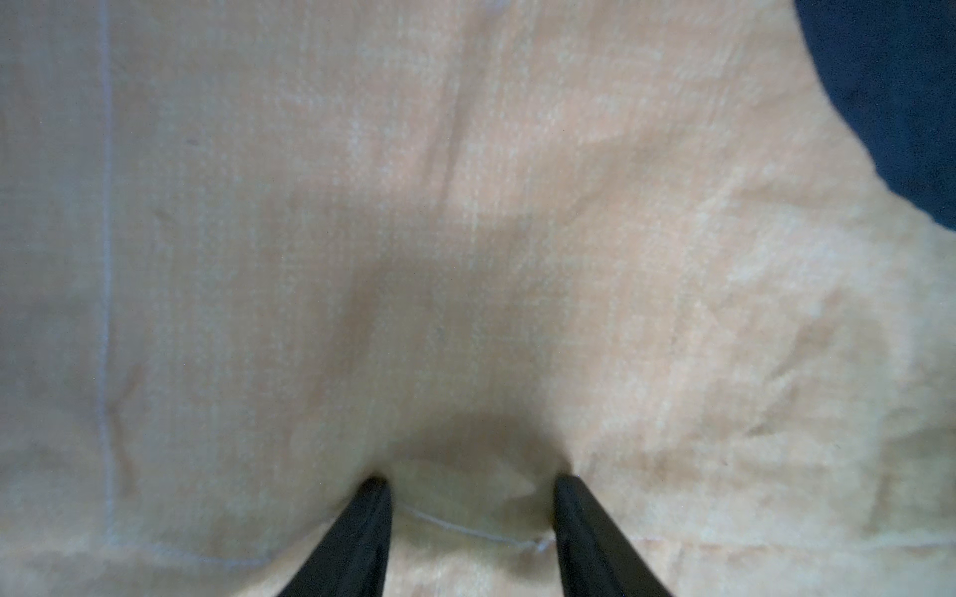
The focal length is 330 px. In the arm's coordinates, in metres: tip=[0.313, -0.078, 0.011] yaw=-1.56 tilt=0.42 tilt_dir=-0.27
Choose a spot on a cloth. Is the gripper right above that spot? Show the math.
Cloth: at (459, 247)
Going straight down, the gripper lands at: (474, 488)
Error right in the picture ~ -0.004 m
Error up in the picture ~ 0.063 m
Picture right, in the arm's axes = (cos(yaw), sin(yaw)) = (cos(-1.56), sin(-1.56)) = (0.011, -1.000)
Picture up, in the arm's axes = (-sin(yaw), cos(yaw)) = (1.000, 0.011)
Move = error right * picture right + error up * picture up = -0.004 * (0.011, -1.000) + 0.063 * (1.000, 0.011) = (0.063, 0.005) m
New position = tip + move = (0.313, -0.078) + (0.063, 0.005) = (0.376, -0.073) m
Length of the move = sqrt(0.063**2 + 0.005**2) = 0.063 m
Lined up (within 0.02 m)? 0.063 >= 0.02, so no
